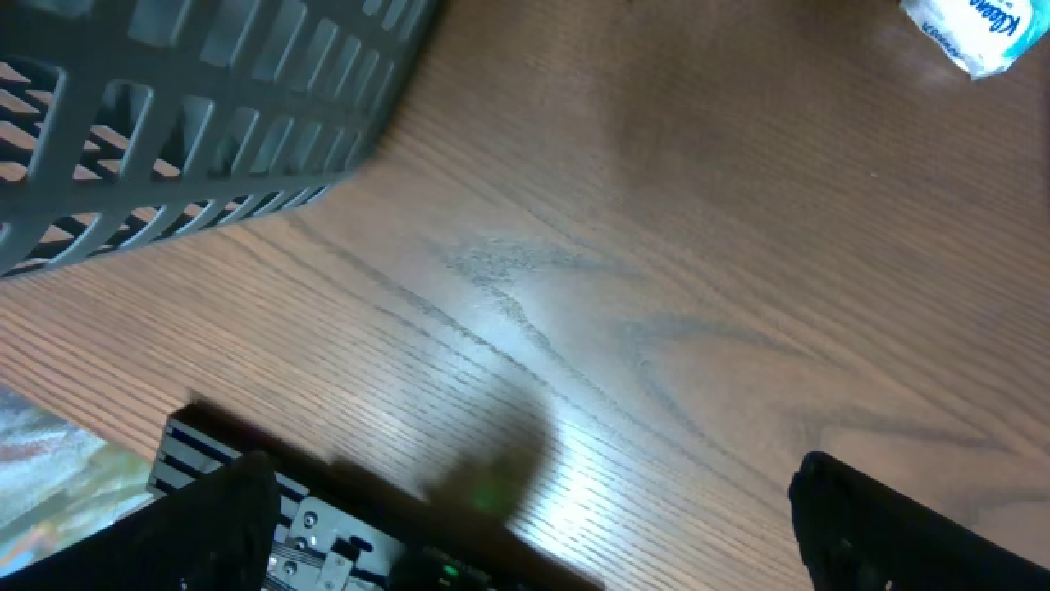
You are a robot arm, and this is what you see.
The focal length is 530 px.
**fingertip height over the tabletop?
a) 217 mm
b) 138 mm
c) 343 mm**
a)

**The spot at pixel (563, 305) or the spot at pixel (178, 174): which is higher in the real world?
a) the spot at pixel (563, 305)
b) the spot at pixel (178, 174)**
b)

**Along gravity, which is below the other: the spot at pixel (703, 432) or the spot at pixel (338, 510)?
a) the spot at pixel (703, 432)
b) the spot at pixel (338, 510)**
a)

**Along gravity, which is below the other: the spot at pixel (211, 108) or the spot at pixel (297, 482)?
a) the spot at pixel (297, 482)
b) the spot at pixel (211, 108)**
a)

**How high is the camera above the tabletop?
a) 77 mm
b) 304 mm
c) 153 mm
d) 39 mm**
b)

